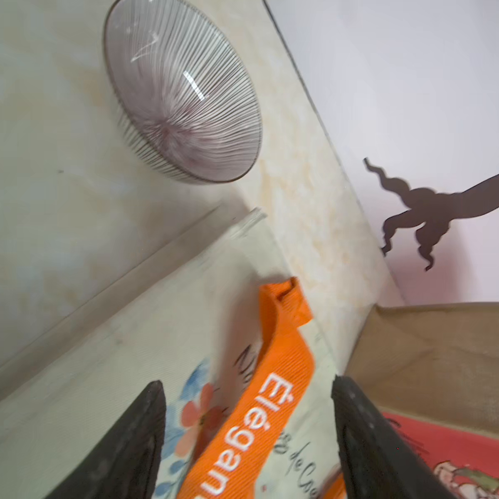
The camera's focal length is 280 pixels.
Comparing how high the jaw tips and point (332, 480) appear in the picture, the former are higher.
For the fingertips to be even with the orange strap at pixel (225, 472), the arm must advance 29 mm.
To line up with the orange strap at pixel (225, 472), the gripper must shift left.
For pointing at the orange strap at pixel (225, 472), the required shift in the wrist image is down.
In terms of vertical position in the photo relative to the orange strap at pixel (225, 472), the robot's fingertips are further up.
